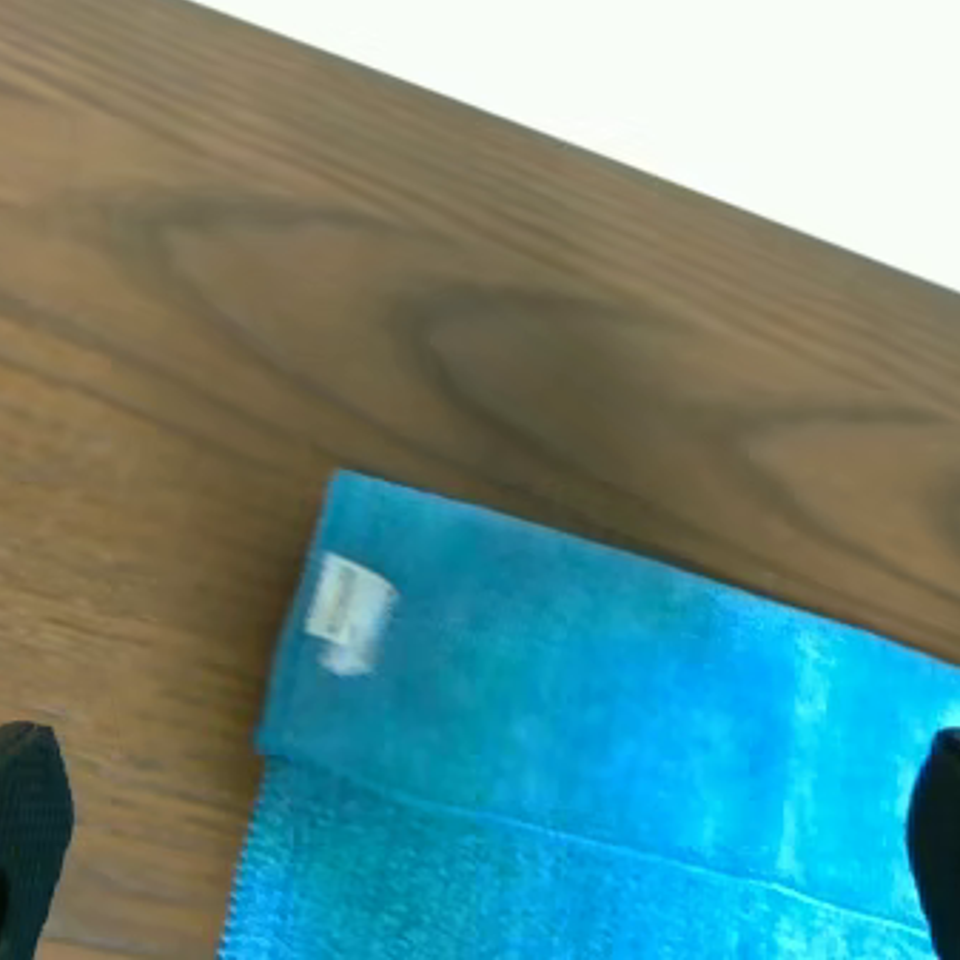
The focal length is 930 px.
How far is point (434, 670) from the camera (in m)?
0.246
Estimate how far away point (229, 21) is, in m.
0.319
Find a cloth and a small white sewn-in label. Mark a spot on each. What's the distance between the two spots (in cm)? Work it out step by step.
Cloth: at (593, 747), depth ~ 25.1 cm
Small white sewn-in label: at (351, 602), depth ~ 24.4 cm
Offset in the image plane ~ 7.6 cm
Depth offset = 25.1 - 24.4 = 0.7 cm
Distance = sqrt(offset in the image plane**2 + depth offset**2) = sqrt(7.6**2 + 0.7**2) = 7.6 cm
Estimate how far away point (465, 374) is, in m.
0.289
